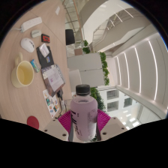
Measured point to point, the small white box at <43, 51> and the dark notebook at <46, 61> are 0.089 m apart.
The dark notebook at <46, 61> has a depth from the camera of 0.404 m.
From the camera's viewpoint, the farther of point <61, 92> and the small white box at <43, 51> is point <61, 92>.
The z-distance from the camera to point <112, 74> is 7.056 m.
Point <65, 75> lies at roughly 0.847 m from the camera.
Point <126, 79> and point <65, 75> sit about 6.553 m from each other.
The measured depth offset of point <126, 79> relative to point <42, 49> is 5.298 m.
